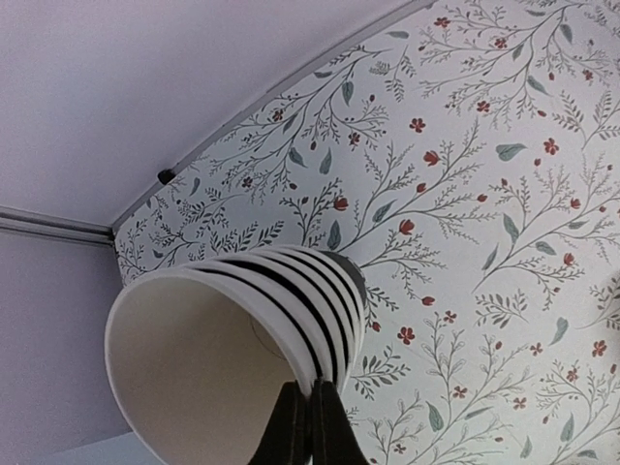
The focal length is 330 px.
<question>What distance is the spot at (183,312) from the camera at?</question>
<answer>14.0 cm from the camera.</answer>
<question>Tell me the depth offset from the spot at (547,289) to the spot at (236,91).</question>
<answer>The gap is 16.6 cm.</answer>
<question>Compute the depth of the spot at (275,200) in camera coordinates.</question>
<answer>Around 38.1 cm.</answer>
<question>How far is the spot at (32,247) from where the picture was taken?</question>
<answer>It's roughly 41.9 cm from the lens.</answer>
